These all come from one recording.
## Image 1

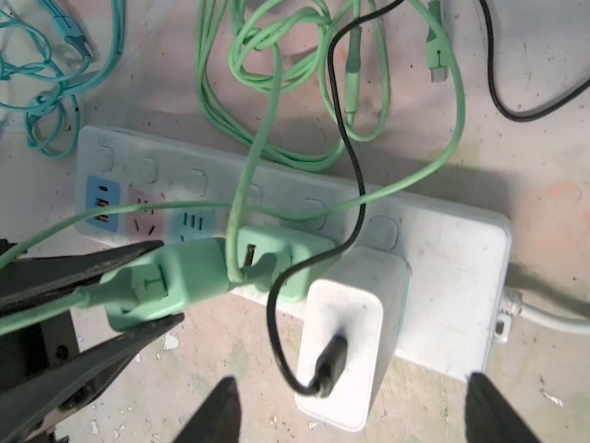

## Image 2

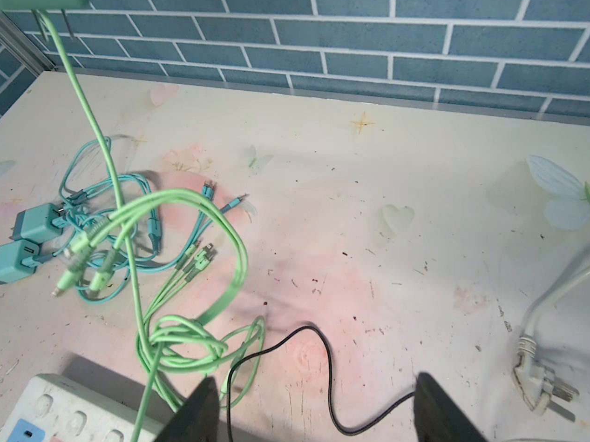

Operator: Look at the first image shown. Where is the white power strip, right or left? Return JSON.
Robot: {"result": "right"}
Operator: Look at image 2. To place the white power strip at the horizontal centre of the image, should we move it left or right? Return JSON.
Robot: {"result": "right"}
